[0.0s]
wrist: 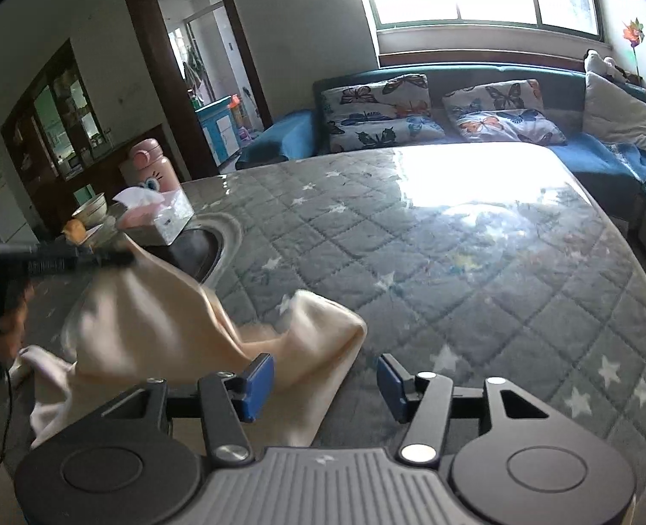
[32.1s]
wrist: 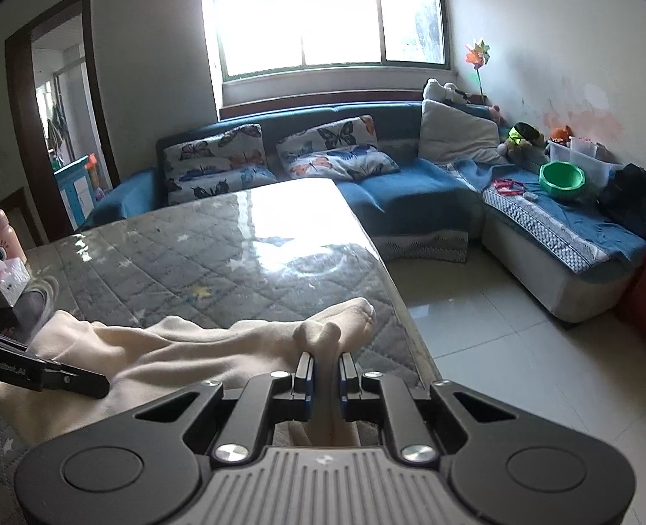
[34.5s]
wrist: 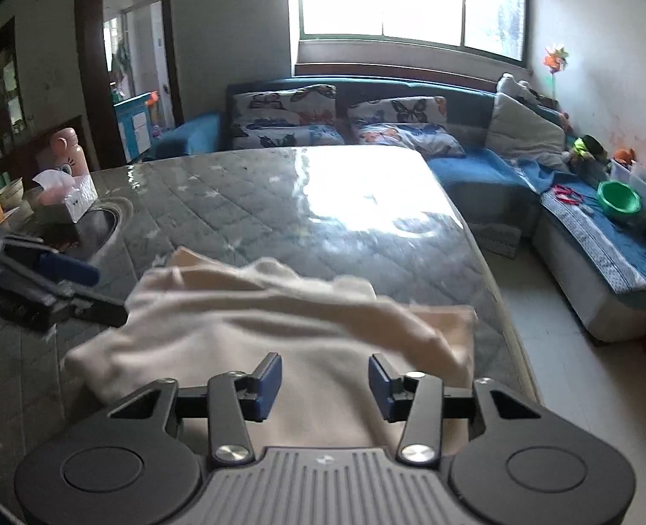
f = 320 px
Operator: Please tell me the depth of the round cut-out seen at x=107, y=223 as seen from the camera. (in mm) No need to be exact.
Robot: Measured from the camera, the round cut-out seen at x=107, y=223 is 408 mm away.
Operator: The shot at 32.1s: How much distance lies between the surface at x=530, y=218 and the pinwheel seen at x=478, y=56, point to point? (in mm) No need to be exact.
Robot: Straight-line distance, the surface at x=530, y=218 to the pinwheel seen at x=478, y=56: 1428 mm.
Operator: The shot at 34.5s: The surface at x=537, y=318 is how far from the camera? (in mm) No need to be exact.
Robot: Judging by eye, the surface at x=537, y=318 is 1085 mm from the camera.
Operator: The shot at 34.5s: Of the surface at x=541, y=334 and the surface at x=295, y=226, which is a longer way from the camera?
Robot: Of the two, the surface at x=541, y=334 and the surface at x=295, y=226, the farther is the surface at x=541, y=334.
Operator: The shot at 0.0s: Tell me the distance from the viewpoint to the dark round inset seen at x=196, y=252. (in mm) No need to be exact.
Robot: The distance between the camera and the dark round inset seen at x=196, y=252 comes out to 408 mm.
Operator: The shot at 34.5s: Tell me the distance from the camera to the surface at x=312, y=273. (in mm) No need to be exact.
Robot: The estimated depth of the surface at x=312, y=273 from the camera is 293 mm.
